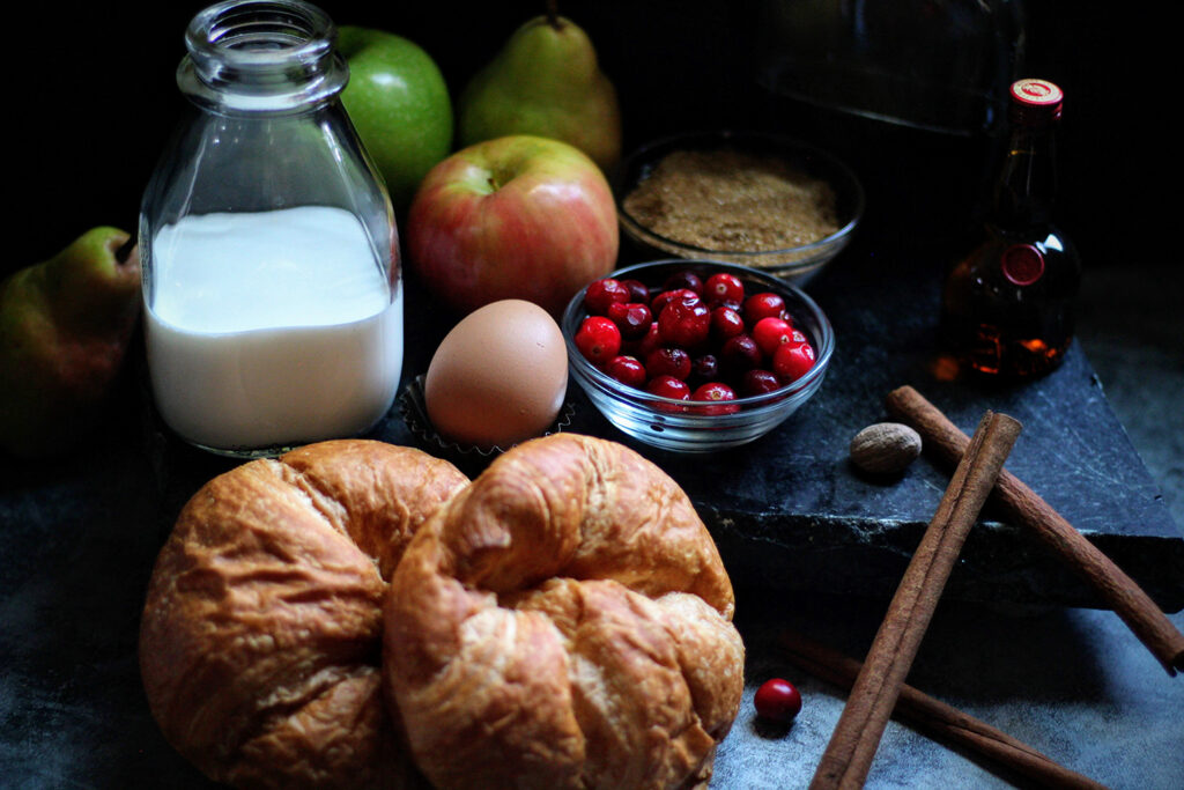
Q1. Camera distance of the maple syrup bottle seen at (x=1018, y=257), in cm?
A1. The maple syrup bottle seen at (x=1018, y=257) sits 60.8 cm from the camera.

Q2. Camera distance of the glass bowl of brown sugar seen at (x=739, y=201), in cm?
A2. The glass bowl of brown sugar seen at (x=739, y=201) sits 66.0 cm from the camera.

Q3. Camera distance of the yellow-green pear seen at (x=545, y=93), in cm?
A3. The yellow-green pear seen at (x=545, y=93) sits 66.4 cm from the camera.

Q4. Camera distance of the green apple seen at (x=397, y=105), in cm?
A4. The green apple seen at (x=397, y=105) sits 64.2 cm from the camera.

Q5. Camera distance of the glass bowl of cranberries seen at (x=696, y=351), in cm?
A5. The glass bowl of cranberries seen at (x=696, y=351) sits 58.5 cm from the camera.

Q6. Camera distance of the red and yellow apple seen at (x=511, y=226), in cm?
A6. The red and yellow apple seen at (x=511, y=226) sits 59.8 cm from the camera.

